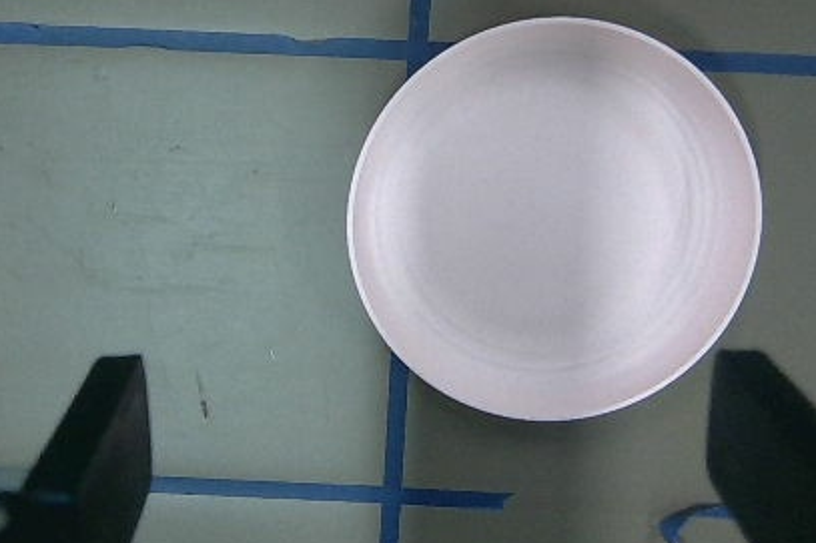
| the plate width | 0.197 meters |
